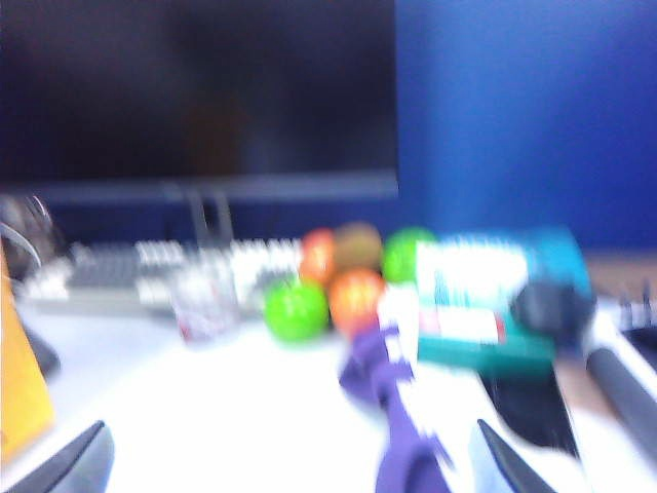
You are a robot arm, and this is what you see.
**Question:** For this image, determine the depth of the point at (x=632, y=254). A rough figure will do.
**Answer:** 69 centimeters

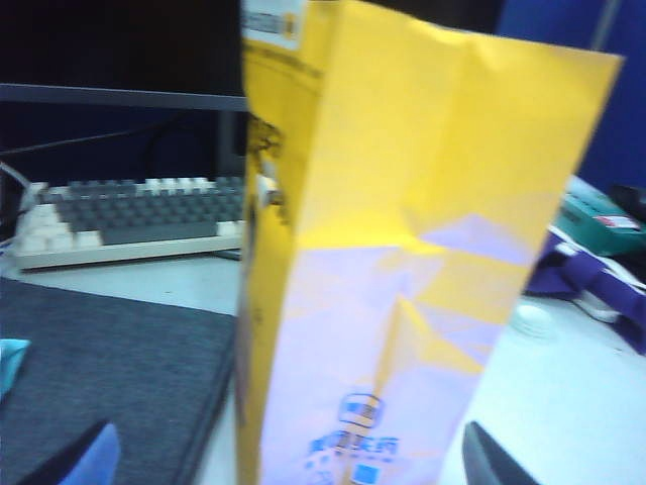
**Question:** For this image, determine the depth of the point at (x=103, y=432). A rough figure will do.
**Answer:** 9 centimeters

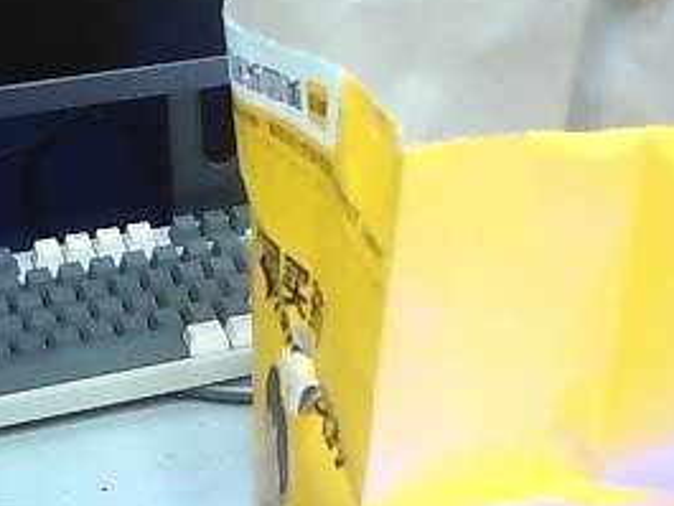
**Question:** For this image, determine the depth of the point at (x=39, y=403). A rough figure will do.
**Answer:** 59 centimeters

